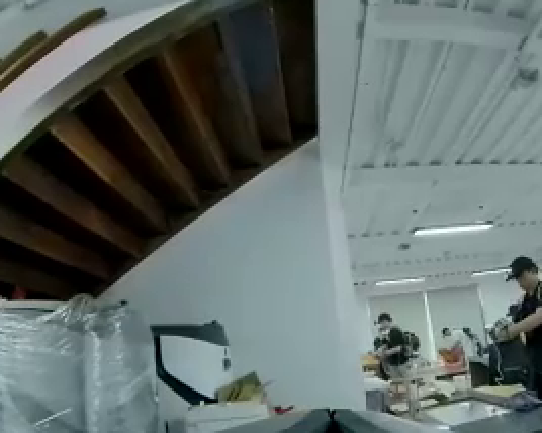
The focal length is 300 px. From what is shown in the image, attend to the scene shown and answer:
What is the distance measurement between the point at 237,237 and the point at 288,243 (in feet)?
1.44

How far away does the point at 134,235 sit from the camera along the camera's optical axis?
265.2 centimetres

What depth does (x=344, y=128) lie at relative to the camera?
2685mm

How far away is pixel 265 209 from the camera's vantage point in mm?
2755

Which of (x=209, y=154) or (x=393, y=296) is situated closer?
(x=209, y=154)

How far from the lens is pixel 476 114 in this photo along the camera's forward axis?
2767 millimetres

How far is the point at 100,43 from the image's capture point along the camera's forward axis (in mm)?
1575

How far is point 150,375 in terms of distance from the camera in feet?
4.00

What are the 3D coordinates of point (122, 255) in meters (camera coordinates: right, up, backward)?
(-1.345, -0.326, -2.691)

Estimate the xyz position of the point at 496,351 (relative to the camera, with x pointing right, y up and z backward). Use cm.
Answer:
(310.4, -182.2, -325.9)

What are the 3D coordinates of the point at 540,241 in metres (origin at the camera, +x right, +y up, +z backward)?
(5.420, -0.344, -4.753)

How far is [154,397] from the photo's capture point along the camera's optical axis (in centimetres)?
120.4

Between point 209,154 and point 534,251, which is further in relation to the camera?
point 534,251

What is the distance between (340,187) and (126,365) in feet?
10.30

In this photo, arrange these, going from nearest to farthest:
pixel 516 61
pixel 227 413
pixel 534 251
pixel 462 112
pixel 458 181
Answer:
pixel 227 413, pixel 516 61, pixel 462 112, pixel 458 181, pixel 534 251

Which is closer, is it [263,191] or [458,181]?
[263,191]

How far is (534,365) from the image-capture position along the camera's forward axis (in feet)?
6.00

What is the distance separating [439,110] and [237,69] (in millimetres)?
2064

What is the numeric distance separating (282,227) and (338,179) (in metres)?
1.08

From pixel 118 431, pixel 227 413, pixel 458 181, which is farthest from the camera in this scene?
pixel 458 181

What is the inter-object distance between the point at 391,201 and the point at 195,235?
301.1 centimetres

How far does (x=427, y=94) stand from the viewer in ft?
8.46

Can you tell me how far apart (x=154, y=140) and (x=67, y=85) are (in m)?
0.65
